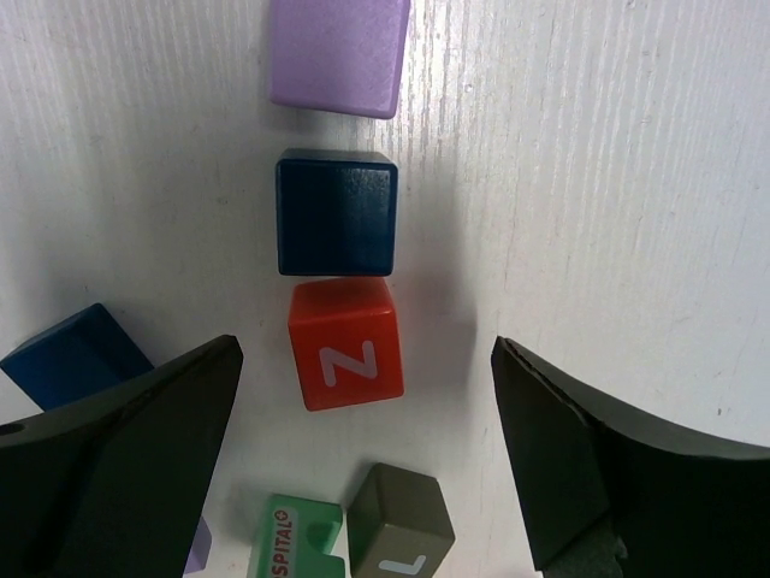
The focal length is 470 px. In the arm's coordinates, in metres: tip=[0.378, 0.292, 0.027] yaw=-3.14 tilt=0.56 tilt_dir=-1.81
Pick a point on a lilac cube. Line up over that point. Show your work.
Lilac cube: pixel (335, 54)
Going straight down, the gripper lands at: (365, 348)
Gap right in the picture: about -0.009 m
Gap up in the picture: about 0.081 m
Picture right, in the arm's axes = (cos(yaw), sin(yaw)) = (cos(-3.14), sin(-3.14)) = (-1.000, -0.002)
Picture up, in the arm's axes = (-sin(yaw), cos(yaw)) = (0.002, -1.000)
Move = gap right * picture right + gap up * picture up = -0.009 * (-1.000, -0.002) + 0.081 * (0.002, -1.000) = (0.009, -0.081) m
Goal = tip + move = (0.378, 0.292) + (0.009, -0.081) = (0.387, 0.211) m
Length of the move = sqrt(0.009^2 + (-0.081)^2) = 0.081 m
Lined up already (within 0.02 m)? 0.081 >= 0.02, so no
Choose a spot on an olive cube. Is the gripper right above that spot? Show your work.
Olive cube: pixel (400, 520)
Going straight down, the gripper lands at: (365, 348)
Gap right in the picture: about 0.010 m
Gap up in the picture: about -0.060 m
Picture right, in the arm's axes = (cos(yaw), sin(yaw)) = (cos(-3.14), sin(-3.14)) = (-1.000, -0.002)
Picture up, in the arm's axes = (-sin(yaw), cos(yaw)) = (0.002, -1.000)
Move = gap right * picture right + gap up * picture up = 0.010 * (-1.000, -0.002) + (-0.060) * (0.002, -1.000) = (-0.010, 0.060) m
Goal = tip + move = (0.378, 0.292) + (-0.010, 0.060) = (0.368, 0.352) m
Length of the move = sqrt((-0.010)^2 + 0.060^2) = 0.061 m
Lined up (within 0.02 m)? 0.061 >= 0.02, so no
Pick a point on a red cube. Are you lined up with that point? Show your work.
Red cube: pixel (345, 343)
Going straight down, the gripper lands at: (365, 348)
Gap right in the picture: about -0.008 m
Gap up in the picture: about 0.010 m
Picture right, in the arm's axes = (cos(yaw), sin(yaw)) = (cos(-3.14), sin(-3.14)) = (-1.000, -0.002)
Picture up, in the arm's axes = (-sin(yaw), cos(yaw)) = (0.002, -1.000)
Move = gap right * picture right + gap up * picture up = -0.008 * (-1.000, -0.002) + 0.010 * (0.002, -1.000) = (0.008, -0.010) m
Goal = tip + move = (0.378, 0.292) + (0.008, -0.010) = (0.386, 0.282) m
Length of the move = sqrt(0.008^2 + (-0.010)^2) = 0.013 m
Lined up (within 0.02 m)? 0.013 < 0.02, so yes
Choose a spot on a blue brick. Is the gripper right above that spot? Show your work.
Blue brick: pixel (75, 355)
Going straight down, the gripper lands at: (365, 348)
Gap right in the picture: about -0.087 m
Gap up in the picture: about 0.002 m
Picture right, in the arm's axes = (cos(yaw), sin(yaw)) = (cos(-3.14), sin(-3.14)) = (-1.000, -0.002)
Picture up, in the arm's axes = (-sin(yaw), cos(yaw)) = (0.002, -1.000)
Move = gap right * picture right + gap up * picture up = -0.087 * (-1.000, -0.002) + 0.002 * (0.002, -1.000) = (0.087, -0.002) m
Goal = tip + move = (0.378, 0.292) + (0.087, -0.002) = (0.465, 0.290) m
Length of the move = sqrt(0.087^2 + (-0.002)^2) = 0.087 m
Lined up (within 0.02 m)? 0.087 >= 0.02, so no
